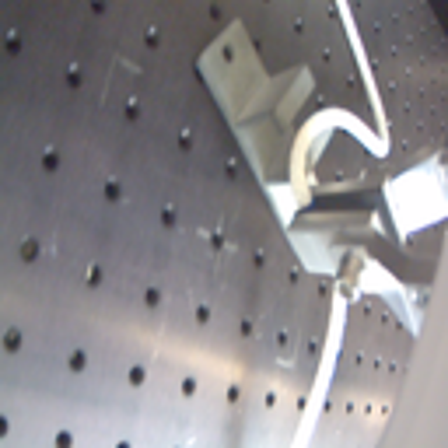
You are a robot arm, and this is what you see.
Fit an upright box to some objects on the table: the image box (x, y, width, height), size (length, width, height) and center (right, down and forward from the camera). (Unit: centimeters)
metal bracket: [196, 21, 119, 207], [7.3, 3.0, 2.8], [2.4, -3.5, 16.1] cm

